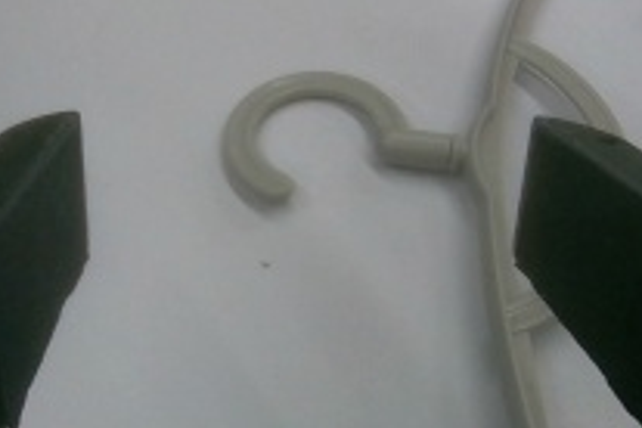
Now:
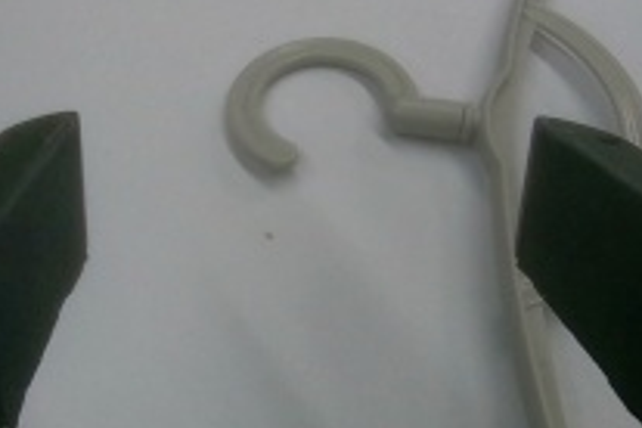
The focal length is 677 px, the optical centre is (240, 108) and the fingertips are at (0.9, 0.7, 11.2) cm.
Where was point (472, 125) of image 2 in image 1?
[460, 156]
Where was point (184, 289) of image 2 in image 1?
[182, 316]
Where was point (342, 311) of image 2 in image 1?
[337, 337]
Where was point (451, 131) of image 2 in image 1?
[439, 162]
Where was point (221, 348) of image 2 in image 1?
[218, 372]
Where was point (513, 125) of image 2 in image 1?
[498, 157]
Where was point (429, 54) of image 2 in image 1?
[417, 87]
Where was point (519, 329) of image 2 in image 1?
[506, 354]
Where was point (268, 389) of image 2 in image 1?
[263, 410]
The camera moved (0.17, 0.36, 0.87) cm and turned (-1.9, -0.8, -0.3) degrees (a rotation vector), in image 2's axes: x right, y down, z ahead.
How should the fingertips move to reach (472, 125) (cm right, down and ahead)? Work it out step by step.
Same point in image 1: (460, 156)
Lens distortion: small
Without the rotation = (460, 156) rotated by (1.9, 0.8, 0.3) degrees = (470, 135)
Parallax in y = 135 − 125 = 10 px
Pixels from centre = 135 − 108 = 27 px
Depth = (focal length × move down − pixels from centre × move ahead) ÷ parallax = (677 × 0.36 − 27 × 0.87) ÷ 10 = (243.72 − 23.49) ÷ 10 = 220.23 ÷ 10 = 22.0 cm
Right of the camera = (x − centre x) × depth ÷ focal length = (472 − 240) × 22.0 ÷ 677 = 7.5 cm
Down from the camera = (y − centre y) × depth ÷ focal length = (125 − 108) × 22.0 ÷ 677 = 0.6 cm
From the fingertips = (right, down, depth) − fingertips = (7.5, 0.6, 22.0) − (0.9, 0.7, 11.2) = (6.6, -0.1, 10.8) cm
Between the fingers? no
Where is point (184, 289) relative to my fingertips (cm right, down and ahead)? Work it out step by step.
Same point in image 1: (182, 316)
Lens distortion: small
Without the rotation = (182, 316) rotated by (1.9, 0.8, 0.3) degrees = (191, 291)
Parallax in x = 191 − 184 = 7 px, too small to triangulate
Depth by eye ≈ 19.8 cm
Right of the camera = (x − centre x) × depth ÷ focal length = (184 − 240) × 19.8 ÷ 677 = -1.6 cm
Down from the camera = (y − centre y) × depth ÷ focal length = (289 − 108) × 19.8 ÷ 677 = 5.3 cm
From the fingertips = (right, down, depth) − fingertips = (-1.6, 5.3, 19.8) − (0.9, 0.7, 11.2) = (-2.5, 4.6, 8.6) cm
Between the fingers? no
